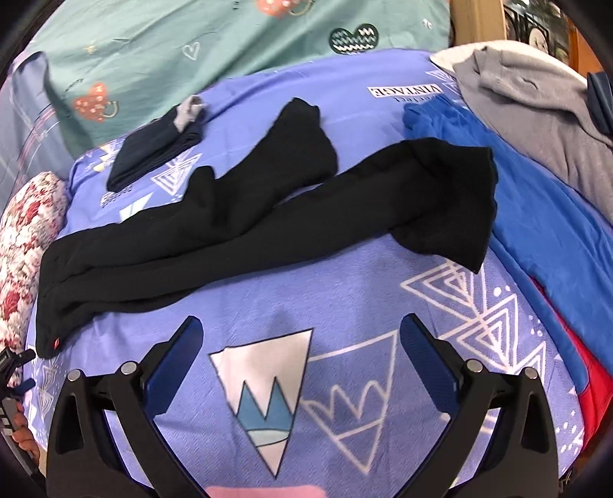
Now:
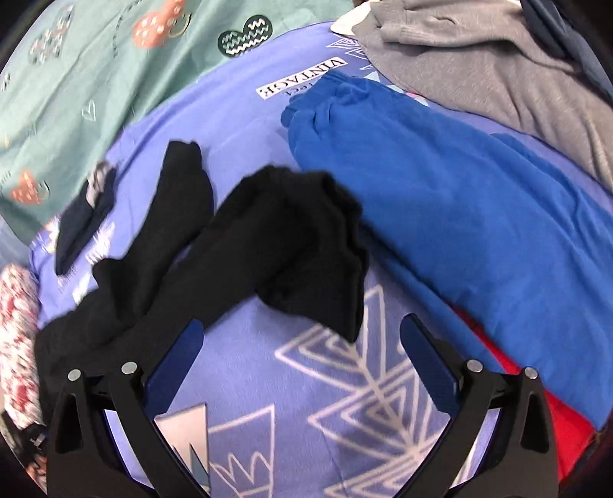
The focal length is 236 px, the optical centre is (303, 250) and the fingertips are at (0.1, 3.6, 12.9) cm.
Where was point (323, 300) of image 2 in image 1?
[460, 244]
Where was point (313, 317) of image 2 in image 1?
[447, 256]
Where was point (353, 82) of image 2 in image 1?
[458, 109]
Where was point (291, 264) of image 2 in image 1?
[428, 215]
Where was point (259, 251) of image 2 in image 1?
[402, 197]
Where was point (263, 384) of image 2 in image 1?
[387, 310]
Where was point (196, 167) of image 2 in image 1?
[316, 128]
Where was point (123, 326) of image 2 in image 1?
[213, 240]
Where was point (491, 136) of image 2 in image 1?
[549, 179]
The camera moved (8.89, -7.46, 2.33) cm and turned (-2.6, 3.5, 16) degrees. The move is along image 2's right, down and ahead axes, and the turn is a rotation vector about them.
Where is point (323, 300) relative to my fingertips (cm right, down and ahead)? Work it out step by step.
Match in image 1: (460, 244)
Lens distortion: too large to triangulate
Depth by eye ~ 13.7 cm
Right of the camera = (x - centre x) * depth / focal length = (323 - 303) * 13.7 / 236 = 1.2 cm
Down from the camera = (y - centre y) * depth / focal length = (300 - 250) * 13.7 / 236 = 2.9 cm
From the fingertips = (right, down, depth) - fingertips = (1.2, 2.9, 13.7) - (0.1, 3.6, 12.9) = (1.1, -0.7, 0.8) cm
If I closed now, would that point be between the fingertips? maybe
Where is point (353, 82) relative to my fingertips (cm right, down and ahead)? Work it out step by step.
Match in image 1: (458, 109)
Lens distortion: too large to triangulate
Depth by eye ~ 23.2 cm
Right of the camera ~ 6.0 cm
Down from the camera ~ -20.6 cm
From the fingertips = (right, down, depth) - fingertips = (6.0, -20.6, 23.2) - (0.1, 3.6, 12.9) = (5.9, -24.2, 10.3) cm
If I closed now, would that point be between the fingertips? no
